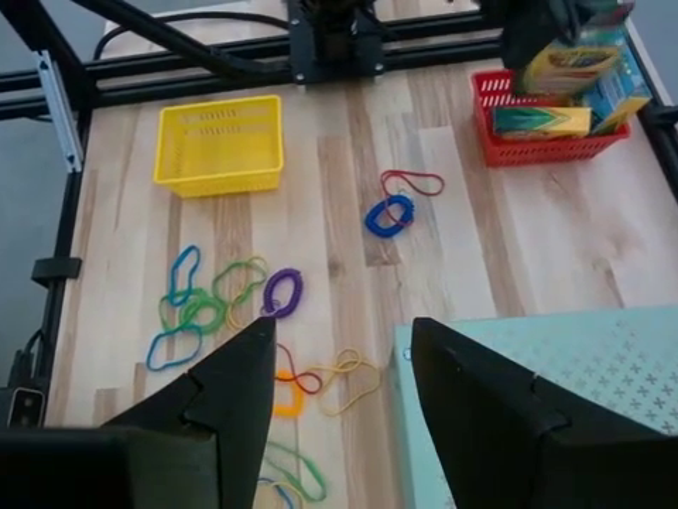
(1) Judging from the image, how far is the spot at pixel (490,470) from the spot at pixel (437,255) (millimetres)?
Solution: 471 millimetres
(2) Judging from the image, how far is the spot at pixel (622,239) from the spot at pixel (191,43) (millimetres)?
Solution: 566 millimetres
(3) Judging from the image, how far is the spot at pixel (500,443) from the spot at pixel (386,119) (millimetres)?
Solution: 583 millimetres
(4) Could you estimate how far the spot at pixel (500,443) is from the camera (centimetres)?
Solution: 6.9 centimetres
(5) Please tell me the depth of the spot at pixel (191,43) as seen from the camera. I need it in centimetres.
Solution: 57.5 centimetres
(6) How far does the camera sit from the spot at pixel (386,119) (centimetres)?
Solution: 61.4 centimetres
